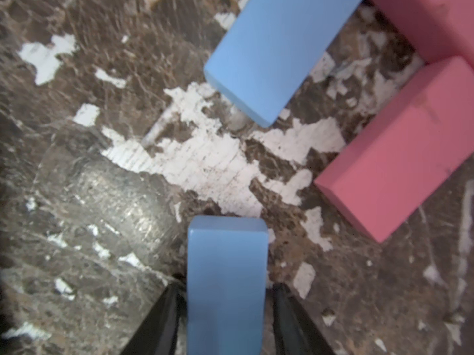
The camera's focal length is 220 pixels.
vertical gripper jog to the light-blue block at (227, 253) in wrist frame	up: 2.8 cm
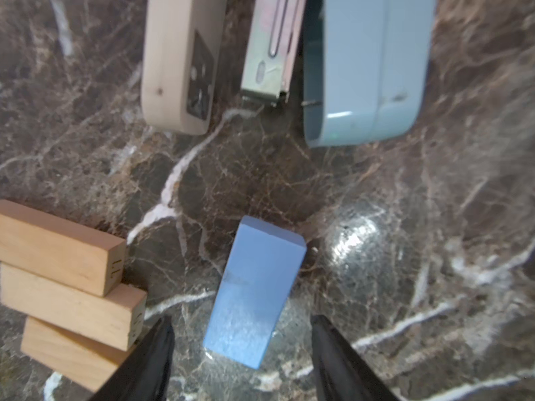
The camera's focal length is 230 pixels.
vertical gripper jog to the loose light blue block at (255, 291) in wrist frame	up: 1.2 cm
